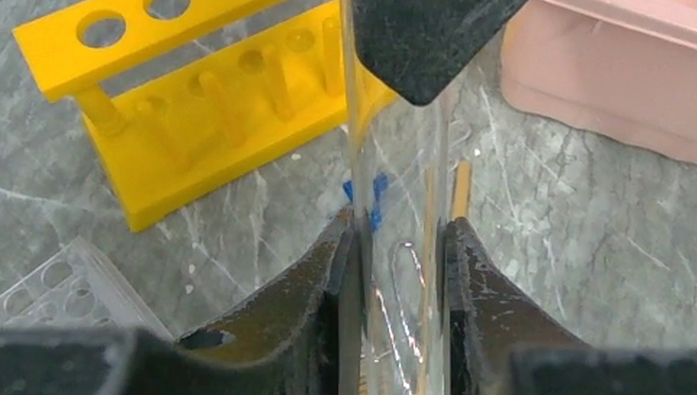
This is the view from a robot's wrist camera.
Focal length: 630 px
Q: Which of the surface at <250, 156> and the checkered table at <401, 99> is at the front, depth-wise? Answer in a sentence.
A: This image doesn't seem to have a checkered table in it.
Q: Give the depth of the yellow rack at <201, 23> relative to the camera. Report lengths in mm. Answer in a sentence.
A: The depth at the yellow rack at <201, 23> is 304 millimetres.
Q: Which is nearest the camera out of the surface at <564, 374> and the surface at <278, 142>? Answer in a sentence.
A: In this photo, of the surface at <564, 374> and the surface at <278, 142>, the one closer to the camera is the surface at <564, 374>.
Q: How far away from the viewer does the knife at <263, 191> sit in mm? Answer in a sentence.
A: I don't see a knife.
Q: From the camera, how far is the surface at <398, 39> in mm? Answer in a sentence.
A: Measured from the camera, the surface at <398, 39> is 78 millimetres away.
